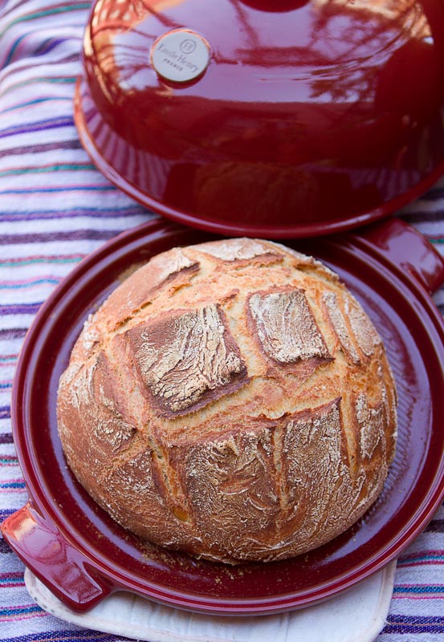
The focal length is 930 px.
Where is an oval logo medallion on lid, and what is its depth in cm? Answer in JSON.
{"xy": [180, 55], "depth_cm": 64.8}
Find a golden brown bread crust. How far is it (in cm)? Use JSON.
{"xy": [231, 402], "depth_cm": 58.5}
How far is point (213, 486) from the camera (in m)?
0.58
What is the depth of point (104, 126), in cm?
70.3
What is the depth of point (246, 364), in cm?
58.8
